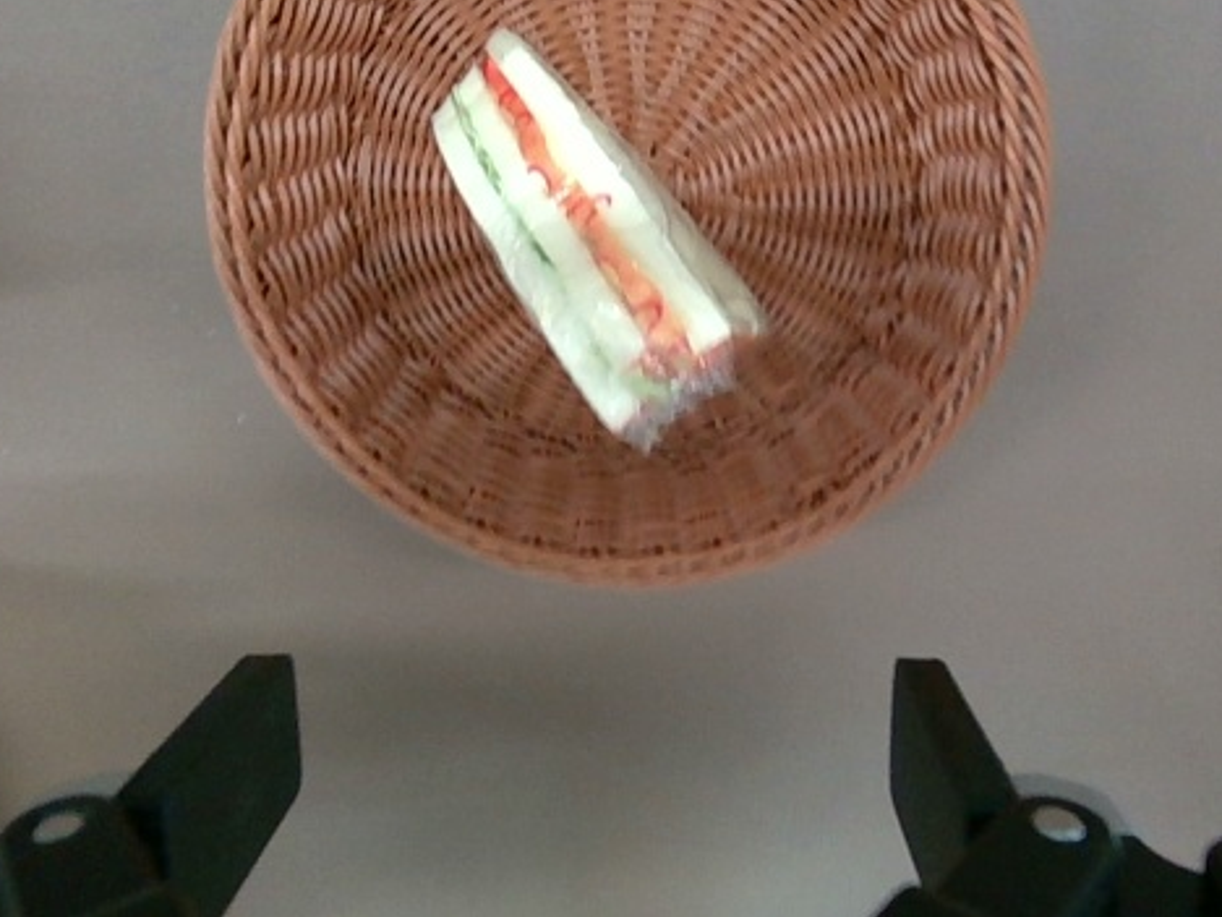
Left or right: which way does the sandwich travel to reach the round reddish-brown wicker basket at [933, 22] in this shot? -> right
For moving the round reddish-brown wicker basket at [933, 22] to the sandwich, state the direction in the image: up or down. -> down
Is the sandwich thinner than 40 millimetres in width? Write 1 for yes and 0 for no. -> 0
